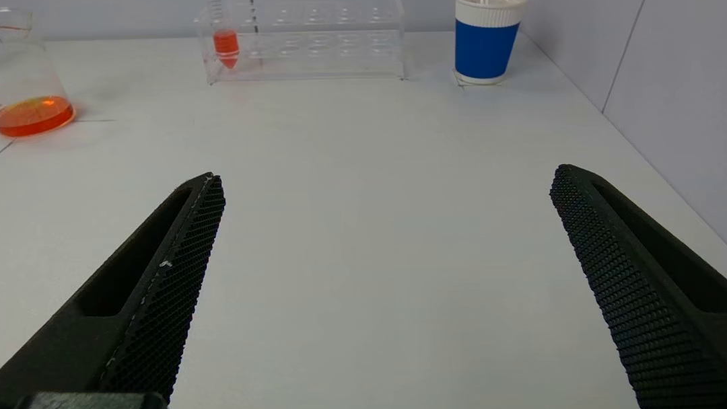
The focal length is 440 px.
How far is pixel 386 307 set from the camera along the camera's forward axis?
26.6 cm

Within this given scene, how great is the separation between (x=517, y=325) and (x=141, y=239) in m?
0.22

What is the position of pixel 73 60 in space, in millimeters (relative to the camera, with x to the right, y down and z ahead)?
(-400, -198, 588)

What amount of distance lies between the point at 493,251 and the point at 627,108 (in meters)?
0.23

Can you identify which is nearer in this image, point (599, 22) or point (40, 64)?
point (40, 64)

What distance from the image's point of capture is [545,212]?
0.34 metres

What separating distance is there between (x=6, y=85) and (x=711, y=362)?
0.53 m

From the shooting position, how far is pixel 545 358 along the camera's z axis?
0.24 meters

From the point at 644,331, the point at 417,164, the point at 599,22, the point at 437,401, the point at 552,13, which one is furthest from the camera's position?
the point at 552,13

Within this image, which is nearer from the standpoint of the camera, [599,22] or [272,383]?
[272,383]

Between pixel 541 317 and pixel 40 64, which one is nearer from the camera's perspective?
pixel 541 317

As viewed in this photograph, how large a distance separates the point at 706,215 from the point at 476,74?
0.867 feet

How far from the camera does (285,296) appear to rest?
273 mm

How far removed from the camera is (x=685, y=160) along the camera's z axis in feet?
1.14

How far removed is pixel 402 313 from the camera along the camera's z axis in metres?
0.26

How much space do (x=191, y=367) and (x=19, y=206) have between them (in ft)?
0.75

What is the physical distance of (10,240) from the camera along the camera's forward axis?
1.025ft

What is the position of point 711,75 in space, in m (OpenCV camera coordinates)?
(0.251, -0.093, 0.318)

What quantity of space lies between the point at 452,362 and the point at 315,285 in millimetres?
95

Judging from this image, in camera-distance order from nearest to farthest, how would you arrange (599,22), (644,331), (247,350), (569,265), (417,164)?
1. (644,331)
2. (247,350)
3. (569,265)
4. (417,164)
5. (599,22)

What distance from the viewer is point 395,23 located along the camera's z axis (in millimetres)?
666

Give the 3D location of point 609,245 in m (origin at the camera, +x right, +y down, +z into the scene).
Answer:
(0.054, 0.009, 0.097)

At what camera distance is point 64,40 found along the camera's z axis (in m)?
0.65
